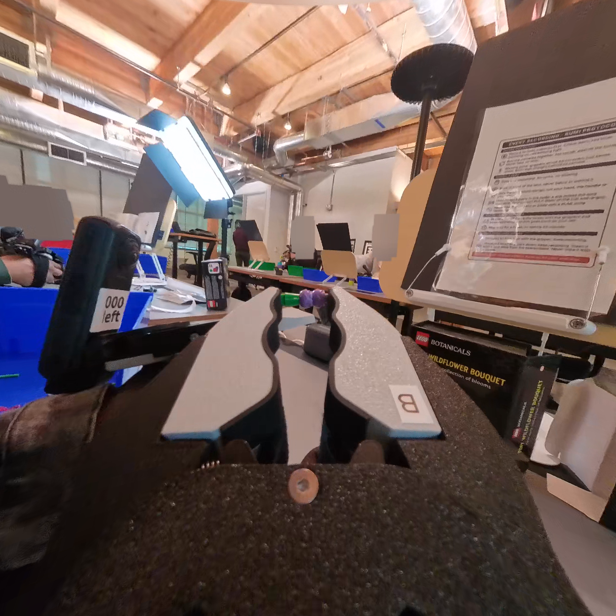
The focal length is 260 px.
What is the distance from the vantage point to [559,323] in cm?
28.8

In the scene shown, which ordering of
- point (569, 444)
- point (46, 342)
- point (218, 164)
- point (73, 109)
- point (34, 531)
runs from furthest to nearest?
point (73, 109) → point (218, 164) → point (569, 444) → point (46, 342) → point (34, 531)

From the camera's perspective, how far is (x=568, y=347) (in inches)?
50.87

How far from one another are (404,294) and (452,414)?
0.387m

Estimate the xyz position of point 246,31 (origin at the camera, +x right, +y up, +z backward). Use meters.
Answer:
(-0.717, 3.227, -3.018)

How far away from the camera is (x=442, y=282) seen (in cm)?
39.3

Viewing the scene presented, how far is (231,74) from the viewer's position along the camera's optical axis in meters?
3.771

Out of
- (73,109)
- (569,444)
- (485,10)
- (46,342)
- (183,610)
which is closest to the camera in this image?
(183,610)

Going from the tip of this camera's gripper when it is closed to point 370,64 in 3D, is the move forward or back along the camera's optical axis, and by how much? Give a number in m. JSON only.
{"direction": "forward", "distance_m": 2.746}

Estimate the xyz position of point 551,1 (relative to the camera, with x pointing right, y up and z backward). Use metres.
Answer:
(2.059, 2.597, -2.189)

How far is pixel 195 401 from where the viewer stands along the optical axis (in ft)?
0.229

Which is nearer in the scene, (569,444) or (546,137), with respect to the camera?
(569,444)

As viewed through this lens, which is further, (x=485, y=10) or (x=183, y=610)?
(x=485, y=10)

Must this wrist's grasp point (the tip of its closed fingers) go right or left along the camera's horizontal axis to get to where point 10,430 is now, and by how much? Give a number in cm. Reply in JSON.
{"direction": "left", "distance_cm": 15.4}

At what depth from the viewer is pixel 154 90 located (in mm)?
3893

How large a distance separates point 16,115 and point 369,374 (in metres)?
6.493

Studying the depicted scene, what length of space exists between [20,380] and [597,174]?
0.746 meters

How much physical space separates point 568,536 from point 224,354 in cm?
31.6

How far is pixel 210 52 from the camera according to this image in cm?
290.3

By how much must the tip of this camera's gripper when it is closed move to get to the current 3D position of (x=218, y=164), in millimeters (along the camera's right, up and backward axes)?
(-310, 488, -749)

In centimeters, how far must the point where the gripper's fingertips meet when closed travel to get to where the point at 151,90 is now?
552.3

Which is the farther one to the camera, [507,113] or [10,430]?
[507,113]

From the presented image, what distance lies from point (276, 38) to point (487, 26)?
2206 mm

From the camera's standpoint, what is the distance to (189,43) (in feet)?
10.096

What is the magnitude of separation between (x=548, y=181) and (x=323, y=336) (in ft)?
1.287

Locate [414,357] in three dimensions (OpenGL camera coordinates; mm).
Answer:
(35, -16, -85)

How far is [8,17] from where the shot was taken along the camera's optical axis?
9.746 ft
